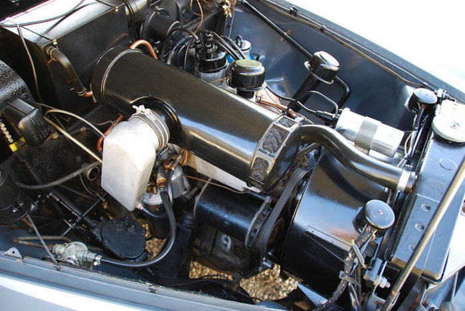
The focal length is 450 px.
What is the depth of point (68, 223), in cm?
111.0
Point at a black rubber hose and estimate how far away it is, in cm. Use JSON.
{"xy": [358, 158], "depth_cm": 87.5}
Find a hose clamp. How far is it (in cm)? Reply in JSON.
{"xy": [153, 123], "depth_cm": 88.1}
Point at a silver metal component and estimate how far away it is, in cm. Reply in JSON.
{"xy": [132, 156], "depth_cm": 85.9}
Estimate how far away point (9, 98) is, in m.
0.936
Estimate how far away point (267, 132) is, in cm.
87.6
